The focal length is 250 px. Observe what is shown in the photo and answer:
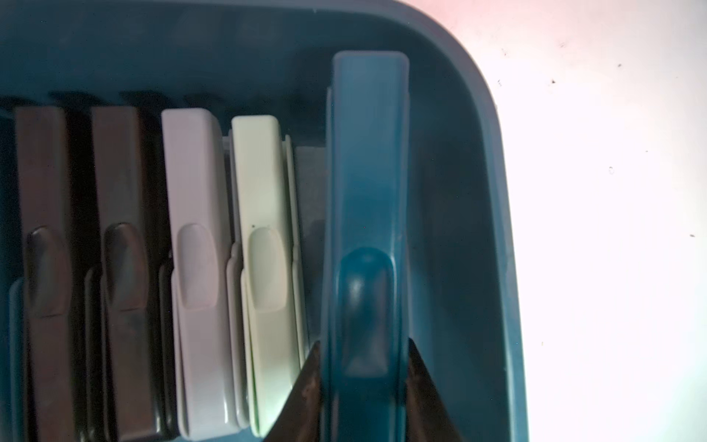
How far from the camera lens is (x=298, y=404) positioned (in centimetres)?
6.3

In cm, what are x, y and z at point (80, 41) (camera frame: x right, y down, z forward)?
(-10.2, -6.1, 9.1)

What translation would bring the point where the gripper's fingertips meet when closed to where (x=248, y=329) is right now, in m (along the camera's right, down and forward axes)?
(-0.046, -0.005, 0.013)

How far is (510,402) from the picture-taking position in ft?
0.275

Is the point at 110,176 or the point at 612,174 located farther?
the point at 612,174

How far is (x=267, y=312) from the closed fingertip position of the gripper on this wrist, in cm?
4.2

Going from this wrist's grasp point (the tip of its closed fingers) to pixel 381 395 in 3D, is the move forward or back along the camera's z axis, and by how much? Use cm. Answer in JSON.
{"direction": "back", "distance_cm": 2.8}

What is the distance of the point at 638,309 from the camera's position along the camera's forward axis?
0.550 feet

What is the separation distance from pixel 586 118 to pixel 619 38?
0.060 metres

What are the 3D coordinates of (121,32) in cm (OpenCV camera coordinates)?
(-8.5, -6.3, 9.0)

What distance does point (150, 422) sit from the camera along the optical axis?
0.103 m

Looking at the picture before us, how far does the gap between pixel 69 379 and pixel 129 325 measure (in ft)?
0.094

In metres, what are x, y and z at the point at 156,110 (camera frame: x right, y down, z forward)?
(-0.098, -0.050, 0.123)

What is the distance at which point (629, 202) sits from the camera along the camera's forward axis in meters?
0.168

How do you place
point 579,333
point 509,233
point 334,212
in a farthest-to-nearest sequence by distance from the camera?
point 579,333 > point 509,233 > point 334,212

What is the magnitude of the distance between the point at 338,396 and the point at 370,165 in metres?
0.060

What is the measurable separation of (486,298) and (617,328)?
152 mm

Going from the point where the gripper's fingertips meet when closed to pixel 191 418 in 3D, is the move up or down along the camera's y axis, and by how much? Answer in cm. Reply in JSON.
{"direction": "down", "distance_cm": 2.8}

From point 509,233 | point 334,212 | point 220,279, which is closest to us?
point 334,212

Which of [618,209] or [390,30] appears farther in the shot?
[618,209]

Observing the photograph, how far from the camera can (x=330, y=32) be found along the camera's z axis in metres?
0.094

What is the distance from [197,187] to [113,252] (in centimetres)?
4.2

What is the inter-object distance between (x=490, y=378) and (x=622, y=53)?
0.225 m

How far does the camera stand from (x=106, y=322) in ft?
0.339

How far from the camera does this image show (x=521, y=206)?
15.9cm

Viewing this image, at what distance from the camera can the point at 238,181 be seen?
10.9 cm
